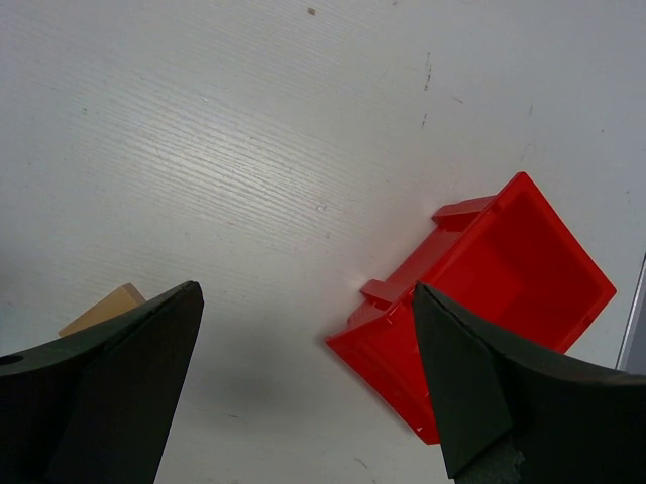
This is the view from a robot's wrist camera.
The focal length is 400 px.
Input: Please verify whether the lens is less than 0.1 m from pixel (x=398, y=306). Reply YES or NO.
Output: NO
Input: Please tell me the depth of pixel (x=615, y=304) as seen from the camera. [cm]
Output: Pixel (x=615, y=304) sits 38.7 cm from the camera.
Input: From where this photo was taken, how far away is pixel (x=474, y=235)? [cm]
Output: Pixel (x=474, y=235) sits 26.1 cm from the camera.
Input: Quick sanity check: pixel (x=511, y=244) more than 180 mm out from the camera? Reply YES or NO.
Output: YES
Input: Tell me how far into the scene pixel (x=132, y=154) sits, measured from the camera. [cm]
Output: From the lens, pixel (x=132, y=154) is about 28.6 cm away.
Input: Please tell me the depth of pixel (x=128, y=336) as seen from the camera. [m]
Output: Seen from the camera, pixel (x=128, y=336) lies at a depth of 0.094 m.
